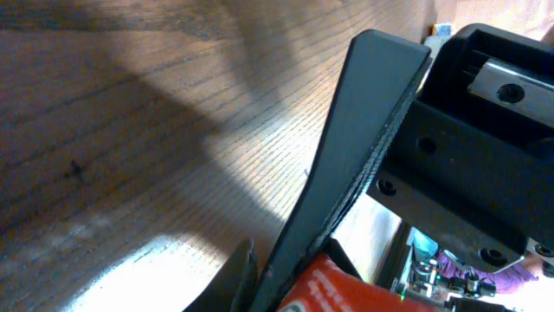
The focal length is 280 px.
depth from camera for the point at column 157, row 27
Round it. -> Depth: 8 centimetres.
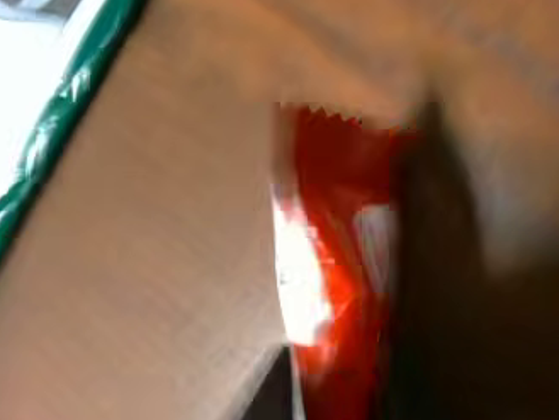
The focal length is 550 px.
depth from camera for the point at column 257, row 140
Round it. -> Depth: 11 centimetres.
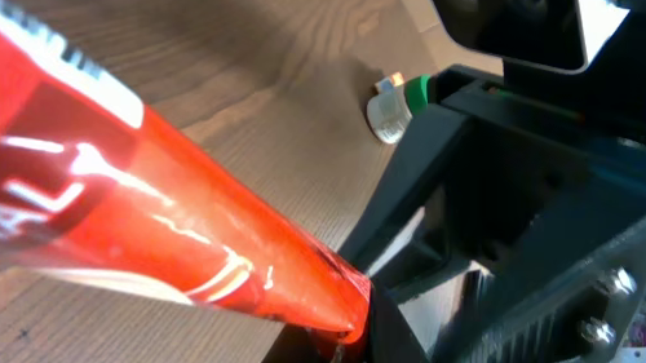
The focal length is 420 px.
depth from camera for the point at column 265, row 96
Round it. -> Depth: 41 centimetres.
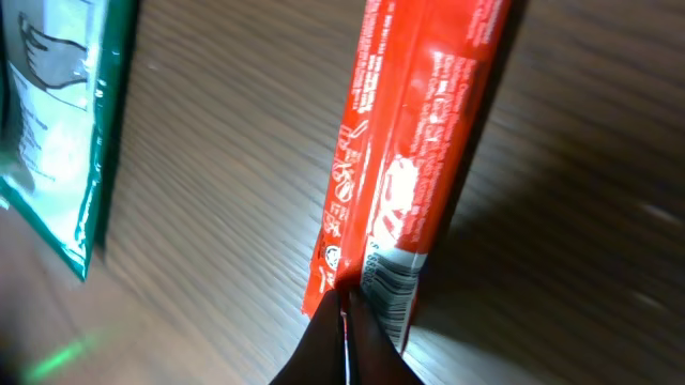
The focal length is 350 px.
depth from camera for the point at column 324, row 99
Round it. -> Depth: 9 centimetres.
